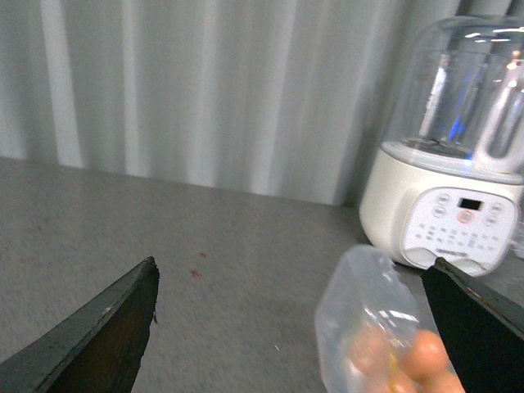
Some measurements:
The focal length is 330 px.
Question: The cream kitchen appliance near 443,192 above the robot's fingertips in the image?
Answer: yes

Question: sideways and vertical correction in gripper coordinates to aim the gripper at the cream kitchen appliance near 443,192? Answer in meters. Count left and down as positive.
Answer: [-0.24, 0.14]

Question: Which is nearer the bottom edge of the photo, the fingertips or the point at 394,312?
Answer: the point at 394,312

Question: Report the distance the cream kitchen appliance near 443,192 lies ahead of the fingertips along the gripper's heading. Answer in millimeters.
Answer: 313

